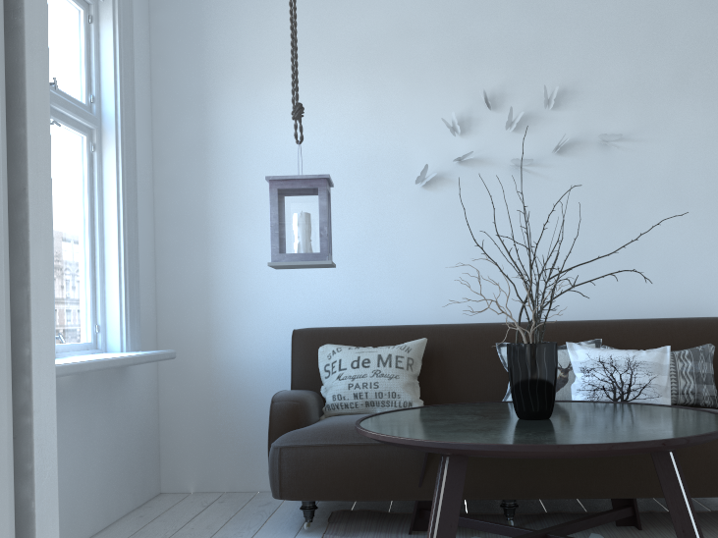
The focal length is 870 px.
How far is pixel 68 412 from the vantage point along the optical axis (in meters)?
3.43

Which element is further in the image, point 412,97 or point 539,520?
point 412,97

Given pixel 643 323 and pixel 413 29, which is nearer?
pixel 643 323

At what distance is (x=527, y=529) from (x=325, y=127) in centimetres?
232

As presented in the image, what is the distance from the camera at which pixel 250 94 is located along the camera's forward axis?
4547 millimetres

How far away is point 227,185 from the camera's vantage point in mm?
4531

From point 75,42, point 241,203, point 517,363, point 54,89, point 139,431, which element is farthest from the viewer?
point 241,203

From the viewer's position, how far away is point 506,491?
335cm

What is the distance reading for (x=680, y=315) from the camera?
14.0 ft

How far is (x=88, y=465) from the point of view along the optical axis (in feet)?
11.8

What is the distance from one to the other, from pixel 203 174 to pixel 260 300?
0.72 meters

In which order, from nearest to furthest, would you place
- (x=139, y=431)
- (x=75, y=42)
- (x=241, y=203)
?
(x=75, y=42), (x=139, y=431), (x=241, y=203)

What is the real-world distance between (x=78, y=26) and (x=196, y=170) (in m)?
0.94

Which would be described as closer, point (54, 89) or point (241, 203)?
point (54, 89)

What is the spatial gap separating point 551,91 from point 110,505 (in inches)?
114

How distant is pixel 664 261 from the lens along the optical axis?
4.30m

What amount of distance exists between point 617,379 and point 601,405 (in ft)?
1.09

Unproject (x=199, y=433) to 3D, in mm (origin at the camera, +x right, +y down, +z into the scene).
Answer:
(-821, 849, 4476)

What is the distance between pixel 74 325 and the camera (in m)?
3.71

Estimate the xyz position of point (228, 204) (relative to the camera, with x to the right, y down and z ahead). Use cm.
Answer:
(-67, -33, 452)

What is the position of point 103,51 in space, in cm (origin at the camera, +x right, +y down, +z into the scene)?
(-115, -98, 398)

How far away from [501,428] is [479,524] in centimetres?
59

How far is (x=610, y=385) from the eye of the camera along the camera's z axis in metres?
3.71
